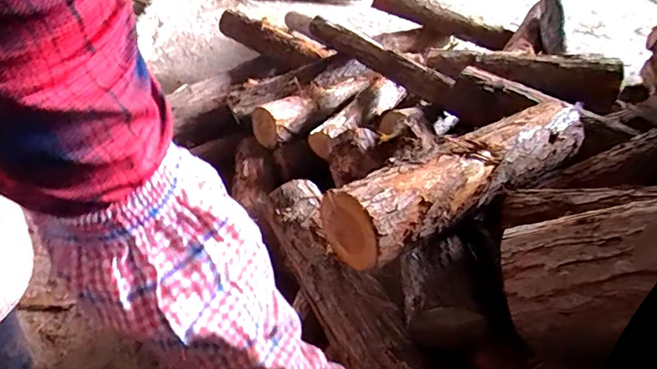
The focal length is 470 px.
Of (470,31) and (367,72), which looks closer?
(367,72)

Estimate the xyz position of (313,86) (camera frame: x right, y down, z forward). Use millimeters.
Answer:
(-42, -268, 1284)

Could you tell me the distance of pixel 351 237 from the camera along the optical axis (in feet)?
1.959

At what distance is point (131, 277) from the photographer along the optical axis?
0.262 m

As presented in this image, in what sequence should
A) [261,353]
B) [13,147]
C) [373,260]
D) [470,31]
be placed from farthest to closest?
[470,31]
[373,260]
[261,353]
[13,147]

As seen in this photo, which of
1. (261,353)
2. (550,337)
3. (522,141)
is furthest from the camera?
(522,141)

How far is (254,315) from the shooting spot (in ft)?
1.040

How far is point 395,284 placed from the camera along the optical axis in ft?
2.617

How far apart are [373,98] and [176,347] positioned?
3.363 feet

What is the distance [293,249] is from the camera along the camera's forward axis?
77.4 cm

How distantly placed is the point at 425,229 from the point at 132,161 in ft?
1.493

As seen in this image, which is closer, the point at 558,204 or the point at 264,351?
the point at 264,351

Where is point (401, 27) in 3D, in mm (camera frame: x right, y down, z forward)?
(300, -650, 1949)

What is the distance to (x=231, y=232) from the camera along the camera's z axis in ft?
0.962

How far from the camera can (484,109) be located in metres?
1.052

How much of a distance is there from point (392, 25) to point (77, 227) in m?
1.943

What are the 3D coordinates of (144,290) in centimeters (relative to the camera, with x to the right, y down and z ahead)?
(-10.3, 5.9, 26.4)

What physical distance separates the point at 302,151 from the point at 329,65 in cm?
30.8

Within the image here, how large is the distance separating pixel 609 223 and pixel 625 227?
0.016 meters

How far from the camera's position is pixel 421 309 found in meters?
0.633

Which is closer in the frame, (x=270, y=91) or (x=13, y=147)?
(x=13, y=147)

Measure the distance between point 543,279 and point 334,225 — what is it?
0.253m

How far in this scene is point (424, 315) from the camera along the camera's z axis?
63.2 cm
